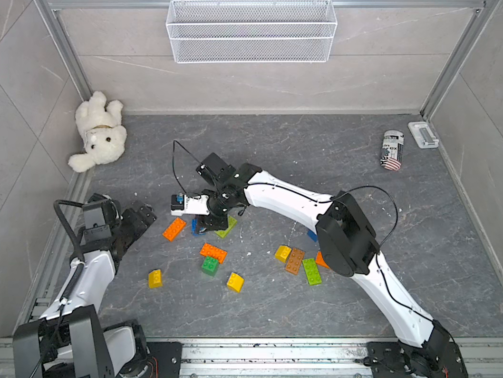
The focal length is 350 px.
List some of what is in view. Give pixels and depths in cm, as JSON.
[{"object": "flag pattern can", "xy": [392, 140], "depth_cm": 111.2}, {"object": "brown lego plate", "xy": [297, 256], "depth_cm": 89.4}, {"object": "white teddy bear", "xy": [99, 122], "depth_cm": 109.3}, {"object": "white wire mesh basket", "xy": [303, 35], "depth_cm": 95.5}, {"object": "dark green lego brick", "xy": [210, 265], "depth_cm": 85.0}]
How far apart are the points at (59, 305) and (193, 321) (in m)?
0.419
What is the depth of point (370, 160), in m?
1.110
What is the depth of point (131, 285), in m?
0.859
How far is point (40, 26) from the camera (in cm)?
96.0
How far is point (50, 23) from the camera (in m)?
0.962
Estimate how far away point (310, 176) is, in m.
1.062
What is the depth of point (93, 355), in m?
0.420
